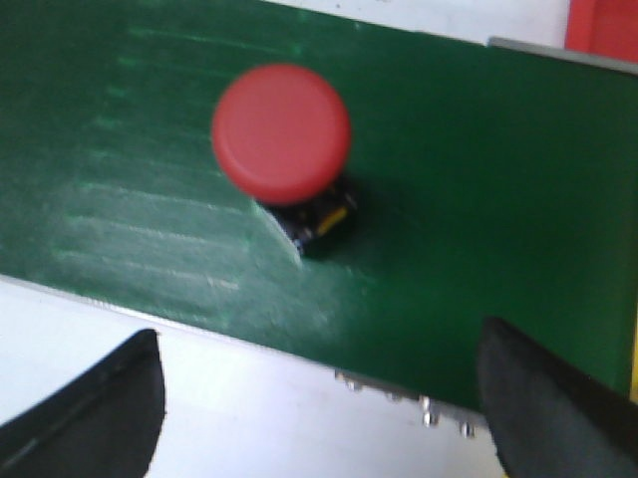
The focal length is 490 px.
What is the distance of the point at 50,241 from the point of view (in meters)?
0.205

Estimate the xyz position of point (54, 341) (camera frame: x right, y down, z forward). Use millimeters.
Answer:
(-141, 61, 266)

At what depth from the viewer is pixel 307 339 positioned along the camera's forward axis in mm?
193

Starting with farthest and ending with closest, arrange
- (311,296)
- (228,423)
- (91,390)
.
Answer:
(228,423) → (311,296) → (91,390)

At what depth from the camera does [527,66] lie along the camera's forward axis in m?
0.216

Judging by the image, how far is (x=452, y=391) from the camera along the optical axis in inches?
7.36

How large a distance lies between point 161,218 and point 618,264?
0.608ft

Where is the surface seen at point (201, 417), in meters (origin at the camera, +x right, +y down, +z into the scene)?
(-0.059, 0.098, 0.255)

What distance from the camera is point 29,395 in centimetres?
26.0

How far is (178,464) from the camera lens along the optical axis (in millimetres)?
250

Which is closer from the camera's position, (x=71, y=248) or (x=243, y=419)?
(x=71, y=248)

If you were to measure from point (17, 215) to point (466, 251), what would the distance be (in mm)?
187

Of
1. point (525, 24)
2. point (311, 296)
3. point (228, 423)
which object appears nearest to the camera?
point (311, 296)

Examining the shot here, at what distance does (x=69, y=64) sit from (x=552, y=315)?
0.762 ft

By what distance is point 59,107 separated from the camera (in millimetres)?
219

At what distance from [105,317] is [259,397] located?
9.5 cm

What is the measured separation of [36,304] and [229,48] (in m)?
0.175

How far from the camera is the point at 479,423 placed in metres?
0.188

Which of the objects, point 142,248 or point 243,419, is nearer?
point 142,248

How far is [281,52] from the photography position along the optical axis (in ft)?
0.726

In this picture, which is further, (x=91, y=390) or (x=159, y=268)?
(x=159, y=268)

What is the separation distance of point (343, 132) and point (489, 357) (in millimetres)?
68

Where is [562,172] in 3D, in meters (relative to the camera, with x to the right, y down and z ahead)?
(0.102, -0.023, 0.205)
